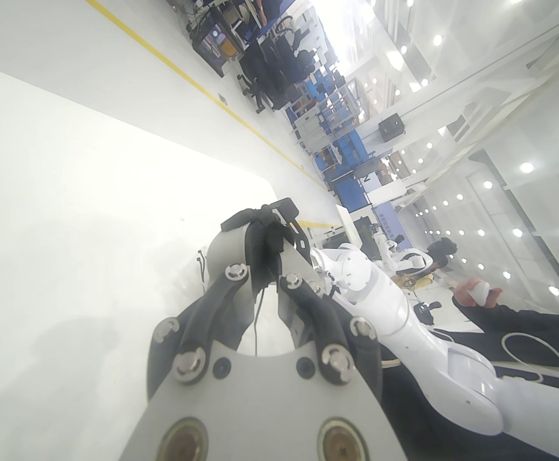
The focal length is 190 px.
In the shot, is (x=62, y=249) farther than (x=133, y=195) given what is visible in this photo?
No

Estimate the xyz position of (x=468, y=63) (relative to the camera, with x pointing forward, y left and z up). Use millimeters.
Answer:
(3766, -3874, 3217)

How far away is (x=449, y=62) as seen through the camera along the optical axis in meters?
4.042

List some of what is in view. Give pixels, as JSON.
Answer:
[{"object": "black strand", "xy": [256, 319]}]

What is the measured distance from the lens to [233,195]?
0.539 metres

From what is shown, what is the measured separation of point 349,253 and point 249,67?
4.142 metres

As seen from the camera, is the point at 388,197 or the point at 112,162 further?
the point at 388,197

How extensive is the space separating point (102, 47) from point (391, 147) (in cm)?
545.2

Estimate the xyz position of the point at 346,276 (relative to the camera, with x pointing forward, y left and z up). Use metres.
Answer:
(0.340, -0.136, -0.082)

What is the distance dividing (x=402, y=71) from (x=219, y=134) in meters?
5.358

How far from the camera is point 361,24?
469.4 cm

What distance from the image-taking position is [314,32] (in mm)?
3522

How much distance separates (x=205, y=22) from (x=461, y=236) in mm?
7547

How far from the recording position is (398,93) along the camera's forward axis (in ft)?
16.215

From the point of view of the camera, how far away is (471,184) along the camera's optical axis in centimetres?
489.1

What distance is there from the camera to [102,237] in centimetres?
24.4

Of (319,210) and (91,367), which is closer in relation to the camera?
(91,367)

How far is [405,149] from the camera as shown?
5752 millimetres
